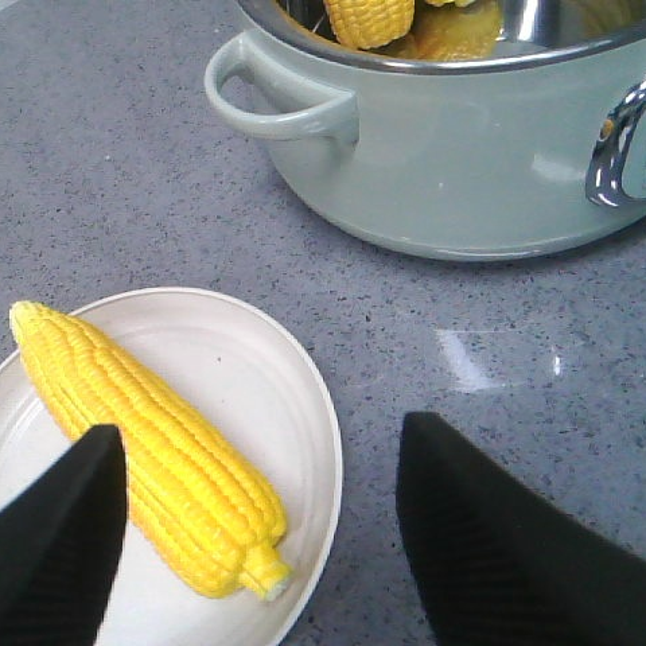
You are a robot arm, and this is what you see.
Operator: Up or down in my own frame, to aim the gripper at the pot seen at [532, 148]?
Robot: up
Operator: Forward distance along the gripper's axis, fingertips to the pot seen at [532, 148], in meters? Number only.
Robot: 0.160
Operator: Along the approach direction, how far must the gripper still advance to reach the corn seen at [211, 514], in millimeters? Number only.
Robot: 111
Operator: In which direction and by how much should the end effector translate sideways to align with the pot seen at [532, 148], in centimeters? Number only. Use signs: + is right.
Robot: 10.8
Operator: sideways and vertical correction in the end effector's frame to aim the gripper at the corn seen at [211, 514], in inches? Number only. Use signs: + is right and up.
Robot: [-0.7, -4.2]
